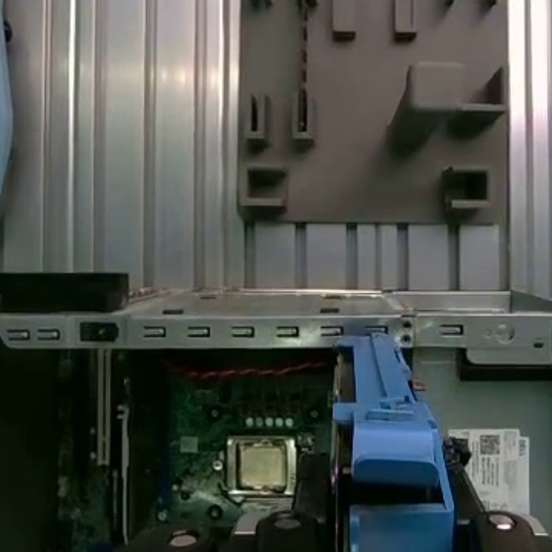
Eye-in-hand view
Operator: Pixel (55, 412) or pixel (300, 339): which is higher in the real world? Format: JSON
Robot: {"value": "pixel (300, 339)"}
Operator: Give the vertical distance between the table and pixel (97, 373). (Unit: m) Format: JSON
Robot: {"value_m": 0.017}
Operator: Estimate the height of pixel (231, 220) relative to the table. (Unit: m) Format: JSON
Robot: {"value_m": 0.000}
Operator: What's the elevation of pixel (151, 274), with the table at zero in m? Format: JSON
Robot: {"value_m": 0.000}
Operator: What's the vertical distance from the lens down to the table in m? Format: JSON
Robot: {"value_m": 0.471}
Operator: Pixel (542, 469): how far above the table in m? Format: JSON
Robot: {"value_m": 0.155}
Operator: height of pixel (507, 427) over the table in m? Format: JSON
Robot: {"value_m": 0.155}
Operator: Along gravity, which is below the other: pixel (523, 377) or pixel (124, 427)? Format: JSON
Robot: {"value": "pixel (124, 427)"}
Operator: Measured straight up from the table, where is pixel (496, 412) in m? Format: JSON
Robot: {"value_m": 0.155}
